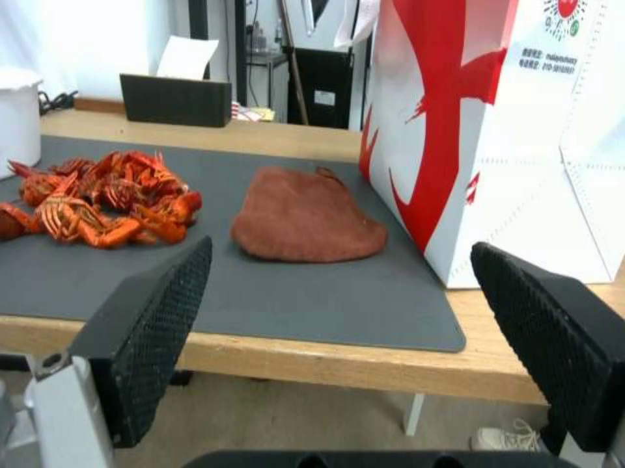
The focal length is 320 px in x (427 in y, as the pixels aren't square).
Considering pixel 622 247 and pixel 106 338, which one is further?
pixel 622 247

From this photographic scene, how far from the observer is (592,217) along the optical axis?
0.963 ft

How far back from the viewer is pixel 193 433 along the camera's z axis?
39.18 inches

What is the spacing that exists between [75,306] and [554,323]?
0.991 feet

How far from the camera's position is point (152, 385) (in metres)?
0.084

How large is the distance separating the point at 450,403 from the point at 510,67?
1117 millimetres

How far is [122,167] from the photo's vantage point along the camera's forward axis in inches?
15.66

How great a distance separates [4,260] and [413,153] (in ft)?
1.309

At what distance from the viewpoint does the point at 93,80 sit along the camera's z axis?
0.792 metres

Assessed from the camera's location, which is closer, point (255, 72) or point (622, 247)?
point (622, 247)

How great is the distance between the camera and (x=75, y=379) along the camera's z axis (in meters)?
0.065

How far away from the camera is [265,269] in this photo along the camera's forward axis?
30.7cm

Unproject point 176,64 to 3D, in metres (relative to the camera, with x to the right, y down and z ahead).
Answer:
(-0.326, -0.307, 0.751)

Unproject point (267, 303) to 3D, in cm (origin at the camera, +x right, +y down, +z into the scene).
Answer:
(-3.9, 4.4, 26.8)

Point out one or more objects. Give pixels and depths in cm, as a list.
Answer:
- red-and-white takeout bag (495, 130): 24.7 cm
- rust-brown towel (306, 218): 36.2 cm

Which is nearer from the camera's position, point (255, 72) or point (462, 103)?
point (462, 103)

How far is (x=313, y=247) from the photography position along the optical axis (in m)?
0.319

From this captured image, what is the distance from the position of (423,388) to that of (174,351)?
20.1 cm
